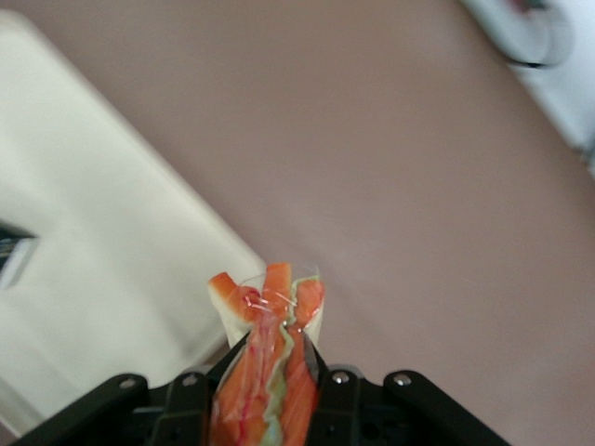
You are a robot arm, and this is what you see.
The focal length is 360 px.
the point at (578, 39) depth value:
42 centimetres
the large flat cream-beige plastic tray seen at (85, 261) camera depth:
35 centimetres
